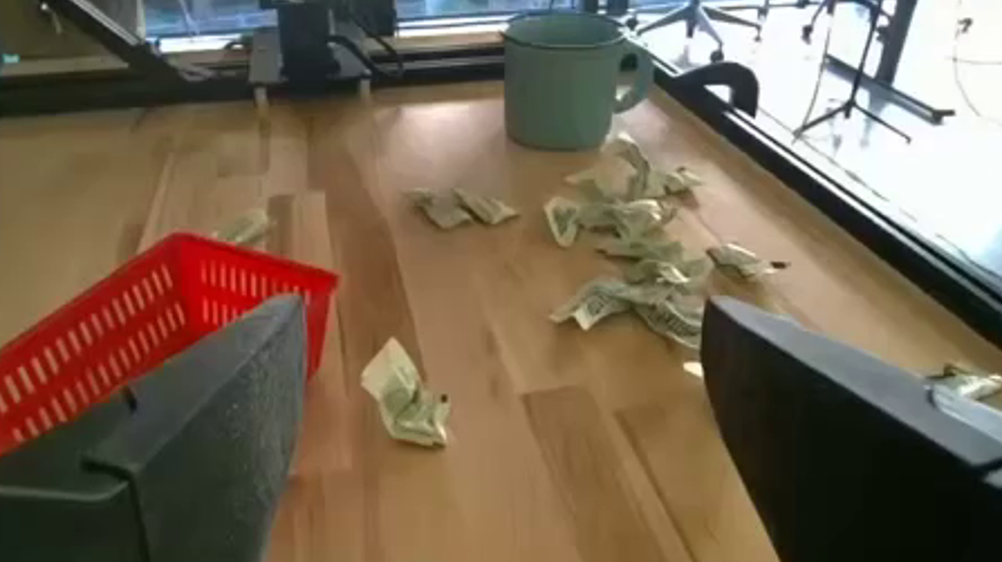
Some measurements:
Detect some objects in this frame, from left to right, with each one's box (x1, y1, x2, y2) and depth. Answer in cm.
1. crumpled paper: [213, 208, 271, 246], 53.4 cm
2. crumpled paper: [361, 338, 451, 448], 37.5 cm
3. crumpled paper: [408, 188, 473, 231], 55.3 cm
4. crumpled paper: [453, 188, 518, 226], 54.8 cm
5. green mug: [504, 11, 655, 150], 61.0 cm
6. crumpled paper: [545, 197, 583, 249], 54.5 cm
7. crumpled paper: [549, 278, 632, 331], 44.8 cm
8. crumpled paper: [706, 244, 787, 282], 47.6 cm

